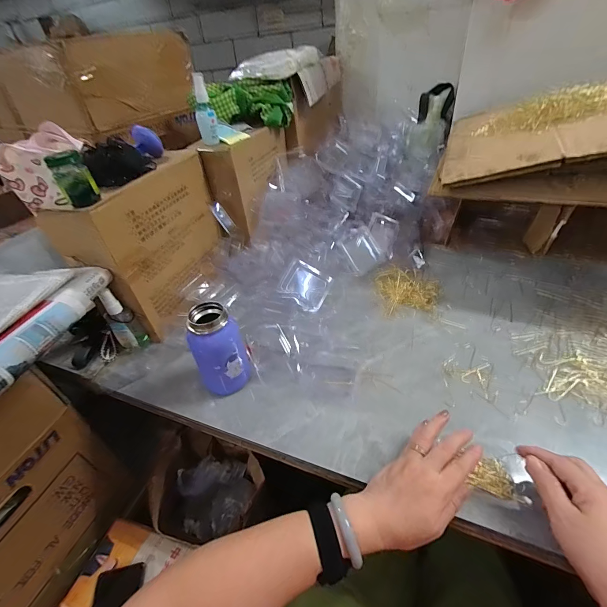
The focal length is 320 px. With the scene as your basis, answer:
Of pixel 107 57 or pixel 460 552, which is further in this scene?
pixel 107 57

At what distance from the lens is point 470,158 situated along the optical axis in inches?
24.03

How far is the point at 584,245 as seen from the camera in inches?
28.40

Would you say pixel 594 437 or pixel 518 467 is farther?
pixel 594 437

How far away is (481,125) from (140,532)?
108.8 cm

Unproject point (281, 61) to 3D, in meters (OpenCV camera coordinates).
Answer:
(-0.050, -0.557, 0.742)

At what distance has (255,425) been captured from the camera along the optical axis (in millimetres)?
468

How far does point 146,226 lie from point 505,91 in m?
0.895

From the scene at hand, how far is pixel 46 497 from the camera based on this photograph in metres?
0.526

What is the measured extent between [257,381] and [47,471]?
36.8cm

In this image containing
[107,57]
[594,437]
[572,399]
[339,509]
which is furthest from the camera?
[107,57]

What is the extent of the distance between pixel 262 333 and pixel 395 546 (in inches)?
14.13

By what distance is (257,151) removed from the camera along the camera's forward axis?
740mm

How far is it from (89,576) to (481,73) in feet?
4.446

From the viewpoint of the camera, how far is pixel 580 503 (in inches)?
11.66

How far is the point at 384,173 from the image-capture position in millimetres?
826

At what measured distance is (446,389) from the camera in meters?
0.480

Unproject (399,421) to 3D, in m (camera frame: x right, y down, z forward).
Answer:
(0.133, 0.164, 0.447)

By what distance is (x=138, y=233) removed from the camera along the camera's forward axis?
0.537 meters

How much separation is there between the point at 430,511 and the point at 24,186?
2.826 ft

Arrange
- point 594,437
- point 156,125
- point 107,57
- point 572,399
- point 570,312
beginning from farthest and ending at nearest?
1. point 156,125
2. point 107,57
3. point 570,312
4. point 572,399
5. point 594,437

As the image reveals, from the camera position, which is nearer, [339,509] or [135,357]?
[339,509]

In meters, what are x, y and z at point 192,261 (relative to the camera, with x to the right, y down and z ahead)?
(-0.234, -0.088, 0.680)
